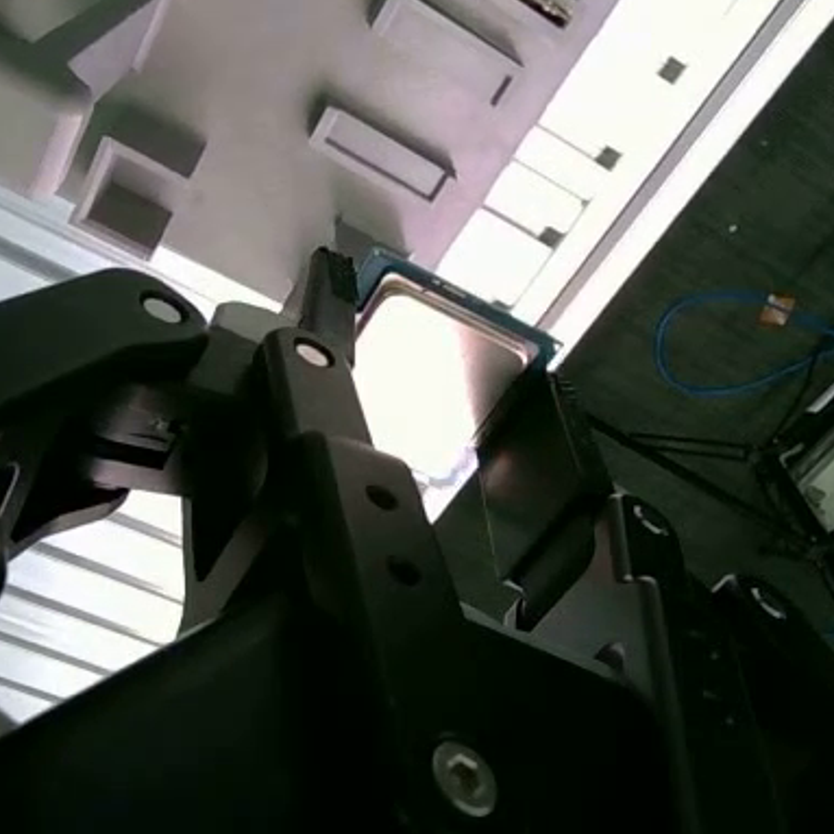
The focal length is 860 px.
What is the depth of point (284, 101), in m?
0.330
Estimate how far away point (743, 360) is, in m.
1.388
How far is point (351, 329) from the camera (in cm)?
13.5
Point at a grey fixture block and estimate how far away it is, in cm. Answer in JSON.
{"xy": [408, 22], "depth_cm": 30.7}
